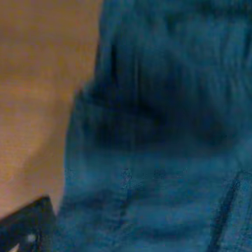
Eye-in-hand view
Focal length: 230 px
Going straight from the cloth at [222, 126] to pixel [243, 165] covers 37 millimetres.
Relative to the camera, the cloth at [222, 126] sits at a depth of 175 millimetres.
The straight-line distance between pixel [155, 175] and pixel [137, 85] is 74 millimetres.
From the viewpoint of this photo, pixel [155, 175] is 184 millimetres away.
